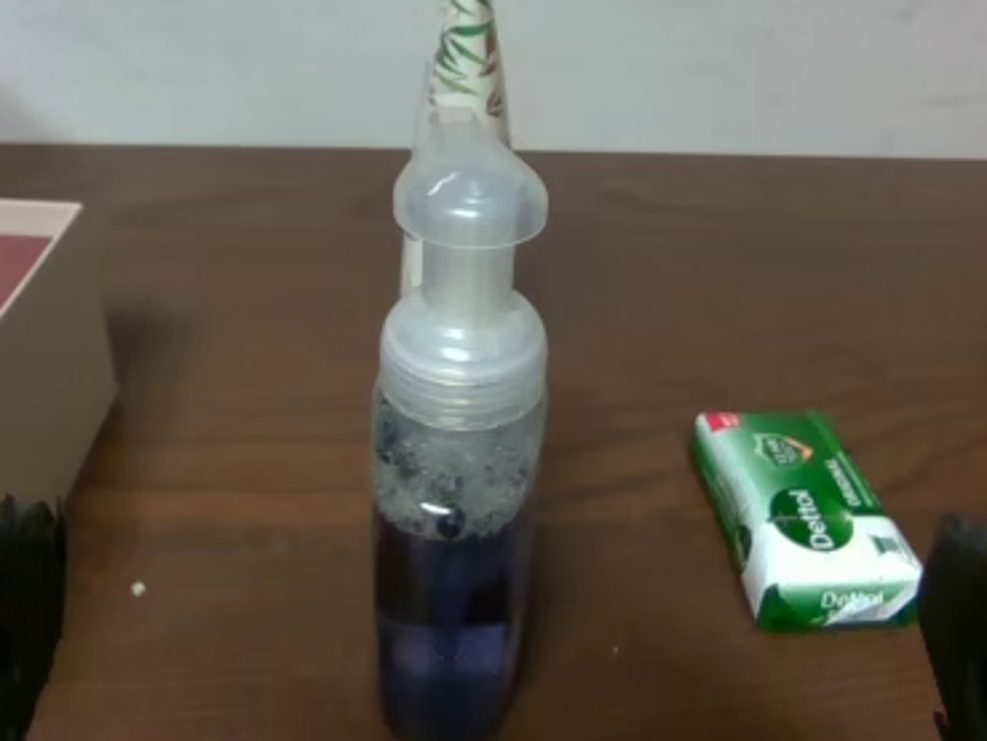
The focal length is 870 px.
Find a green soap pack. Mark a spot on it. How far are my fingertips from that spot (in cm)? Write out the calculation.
Where the fingertips would meet: at (487, 579), depth: about 9.5 cm
Green soap pack: at (827, 563), depth: about 28.1 cm
Ahead = object depth - fingertip depth = 28.1 - 9.5 = 18.6 cm
Right of the fingertips: about 11.0 cm
Down from the fingertips: about 6.4 cm
Distance = sqrt(ahead^2 + right^2 + down^2) = sqrt(18.6^2 + 11.0^2 + 6.4^2) = 22.5 cm
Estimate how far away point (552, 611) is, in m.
0.290
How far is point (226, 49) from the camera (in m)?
0.566
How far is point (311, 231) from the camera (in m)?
0.507
